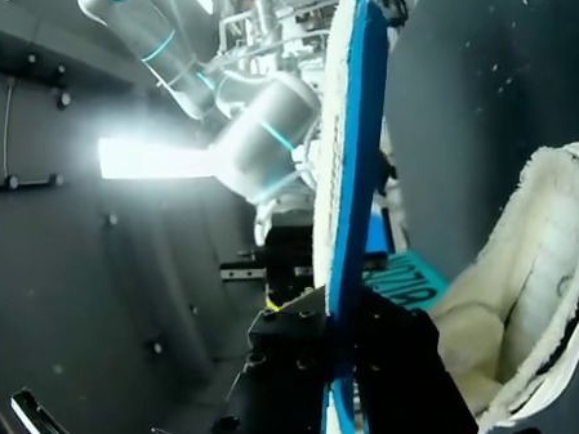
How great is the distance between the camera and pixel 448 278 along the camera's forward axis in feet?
1.222

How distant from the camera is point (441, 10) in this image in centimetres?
18.4

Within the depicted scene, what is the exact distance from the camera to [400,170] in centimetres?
57.5

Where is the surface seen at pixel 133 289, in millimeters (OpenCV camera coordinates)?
(-1649, 769, 2441)

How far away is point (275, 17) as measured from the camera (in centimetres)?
149.4

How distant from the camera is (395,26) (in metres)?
1.771

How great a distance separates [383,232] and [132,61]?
9.778 ft

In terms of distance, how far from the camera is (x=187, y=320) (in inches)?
123.87

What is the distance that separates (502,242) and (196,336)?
370.8cm

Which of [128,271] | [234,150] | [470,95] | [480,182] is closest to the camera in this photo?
[470,95]

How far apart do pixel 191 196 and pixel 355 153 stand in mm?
3824

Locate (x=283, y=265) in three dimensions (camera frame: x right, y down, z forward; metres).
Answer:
(-0.006, 0.038, 0.210)

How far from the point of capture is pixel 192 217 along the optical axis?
362.4 centimetres

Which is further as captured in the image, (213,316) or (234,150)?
(213,316)

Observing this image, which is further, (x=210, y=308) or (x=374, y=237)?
(x=210, y=308)

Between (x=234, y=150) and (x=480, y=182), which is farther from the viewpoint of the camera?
(x=234, y=150)

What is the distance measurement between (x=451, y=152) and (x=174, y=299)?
3.365 meters

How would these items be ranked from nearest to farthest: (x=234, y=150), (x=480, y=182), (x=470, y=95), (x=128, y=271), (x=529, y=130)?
(x=529, y=130), (x=470, y=95), (x=480, y=182), (x=234, y=150), (x=128, y=271)

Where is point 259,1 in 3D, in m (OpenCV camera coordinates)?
(-0.278, -1.421, 1.416)

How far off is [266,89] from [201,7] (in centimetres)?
465.5

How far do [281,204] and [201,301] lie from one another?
11.862ft

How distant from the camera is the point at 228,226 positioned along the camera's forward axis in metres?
4.455

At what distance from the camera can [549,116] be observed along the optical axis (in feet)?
0.326
